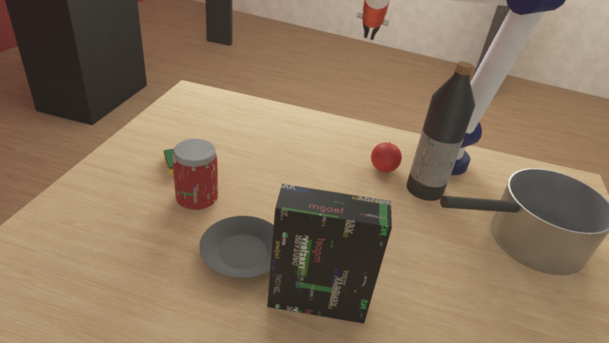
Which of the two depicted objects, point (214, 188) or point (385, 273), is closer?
point (385, 273)

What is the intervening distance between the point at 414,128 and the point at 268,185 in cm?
171.5

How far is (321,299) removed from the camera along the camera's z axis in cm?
73.5

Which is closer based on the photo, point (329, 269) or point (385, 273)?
point (329, 269)

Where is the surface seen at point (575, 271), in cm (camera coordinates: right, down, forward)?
(53.1, 19.7, 89.7)

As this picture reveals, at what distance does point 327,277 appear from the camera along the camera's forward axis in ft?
2.31

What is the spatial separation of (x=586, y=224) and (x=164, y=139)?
38.35 inches

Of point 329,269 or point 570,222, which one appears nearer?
point 329,269

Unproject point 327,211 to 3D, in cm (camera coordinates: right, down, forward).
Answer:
(3.3, 5.7, 64.1)

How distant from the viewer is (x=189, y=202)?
921mm

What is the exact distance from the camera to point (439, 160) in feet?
3.20

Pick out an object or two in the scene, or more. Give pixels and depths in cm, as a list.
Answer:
- box (327, 252): 67.2 cm
- bottle (442, 135): 94.3 cm
- plate (238, 246): 86.4 cm
- jar (195, 173): 87.9 cm

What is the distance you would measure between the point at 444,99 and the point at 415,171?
0.19m

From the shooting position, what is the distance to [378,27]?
1215mm

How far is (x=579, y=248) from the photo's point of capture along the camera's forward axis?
2.775 feet

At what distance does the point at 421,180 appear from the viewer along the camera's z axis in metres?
1.02

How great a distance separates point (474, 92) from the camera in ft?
3.31

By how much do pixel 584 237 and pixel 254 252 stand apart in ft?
1.97
